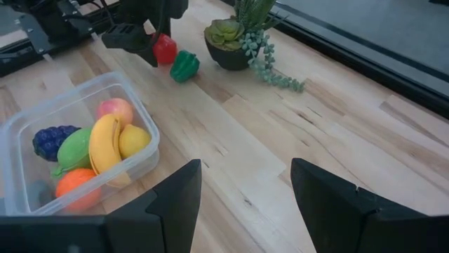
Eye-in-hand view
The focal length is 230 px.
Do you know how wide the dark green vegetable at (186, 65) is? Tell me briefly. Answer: My estimate is 0.041 m.
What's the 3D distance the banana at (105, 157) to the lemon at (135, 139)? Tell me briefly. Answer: Straight line: 0.042 m.
